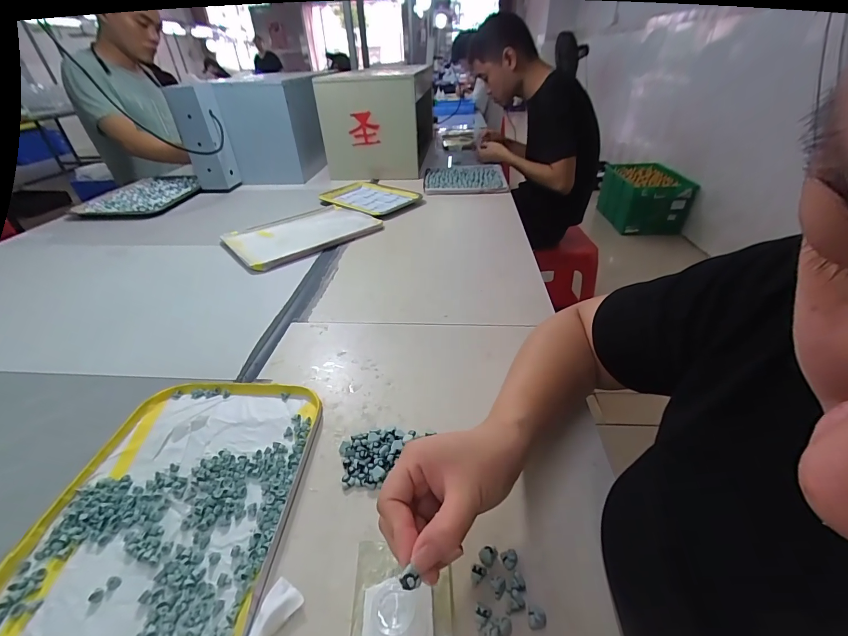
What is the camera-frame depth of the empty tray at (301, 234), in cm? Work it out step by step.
Edge pixels: (235, 256), (376, 218)
Real span parallel to the image plane ≈ 33.3 cm
Apparent span = √((376 − 235)² + (256 − 218)²) = 146 px
Focal length ≈ 360 px
Depth = focal length × real span ÷ apparent span = 360 × 33.3 ÷ 146 = 82.1 cm
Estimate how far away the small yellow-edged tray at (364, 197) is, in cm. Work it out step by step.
Edge pixels: (319, 195), (421, 198)
Real span parallel to the image plane ≈ 28.3 cm
Apparent span = √((421 − 319)² + (198 − 195)²) = 102 px
Depth = focal length × real span ÷ apparent span = 360 × 28.3 ÷ 102 = 99.9 cm
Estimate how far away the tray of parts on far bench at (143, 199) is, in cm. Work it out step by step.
Edge pixels: (71, 209), (200, 188)
Real span parallel to the image plane ≈ 39.9 cm
Apparent span = √((200 − 71)² + (209 − 188)²) = 131 px
Depth = focal length × real span ÷ apparent span = 360 × 39.9 ÷ 131 = 109.6 cm
